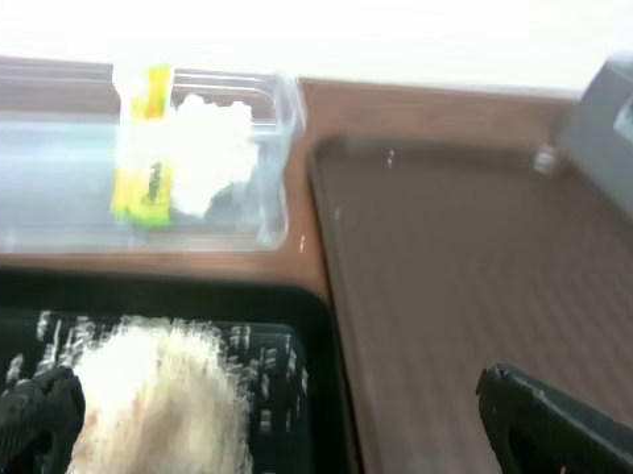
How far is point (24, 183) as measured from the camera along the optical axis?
332mm

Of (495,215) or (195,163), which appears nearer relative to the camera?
(195,163)

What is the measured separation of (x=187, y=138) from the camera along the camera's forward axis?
0.266 metres

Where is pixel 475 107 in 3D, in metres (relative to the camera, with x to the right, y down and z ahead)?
(0.210, -0.173, 0.589)

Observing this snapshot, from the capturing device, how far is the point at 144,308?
0.259 m

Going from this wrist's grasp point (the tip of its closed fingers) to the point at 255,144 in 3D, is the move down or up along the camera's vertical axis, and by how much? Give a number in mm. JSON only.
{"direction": "up", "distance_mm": 94}

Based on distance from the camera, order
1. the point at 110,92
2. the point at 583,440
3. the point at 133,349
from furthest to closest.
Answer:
1. the point at 110,92
2. the point at 133,349
3. the point at 583,440

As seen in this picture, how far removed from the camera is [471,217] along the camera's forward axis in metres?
0.405

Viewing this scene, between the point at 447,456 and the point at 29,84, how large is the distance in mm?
412

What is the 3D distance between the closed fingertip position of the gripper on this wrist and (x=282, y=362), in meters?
0.173

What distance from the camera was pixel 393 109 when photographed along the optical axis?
54.5 cm

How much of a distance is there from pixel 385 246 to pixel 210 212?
0.143 metres

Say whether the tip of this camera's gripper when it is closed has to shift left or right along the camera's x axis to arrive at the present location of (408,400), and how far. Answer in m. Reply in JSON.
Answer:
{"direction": "right", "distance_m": 0.063}

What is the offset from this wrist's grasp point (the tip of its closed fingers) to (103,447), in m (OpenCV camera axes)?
(-0.097, 0.071, 0.109)

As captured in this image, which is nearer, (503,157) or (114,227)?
(114,227)

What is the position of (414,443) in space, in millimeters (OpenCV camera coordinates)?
(54, 114, 241)

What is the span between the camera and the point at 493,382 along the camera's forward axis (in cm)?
9.5

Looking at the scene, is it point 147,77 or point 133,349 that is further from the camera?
point 147,77

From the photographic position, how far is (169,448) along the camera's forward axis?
0.208m

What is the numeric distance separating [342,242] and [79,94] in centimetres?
25.5

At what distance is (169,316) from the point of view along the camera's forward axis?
0.264m

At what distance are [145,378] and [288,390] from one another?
0.266 ft

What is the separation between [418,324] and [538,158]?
30.4 centimetres

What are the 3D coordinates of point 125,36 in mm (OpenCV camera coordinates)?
(-237, -250, 510)

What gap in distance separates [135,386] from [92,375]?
0.026 meters

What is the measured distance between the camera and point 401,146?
0.469m

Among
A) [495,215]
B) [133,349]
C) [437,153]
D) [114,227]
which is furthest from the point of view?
[437,153]
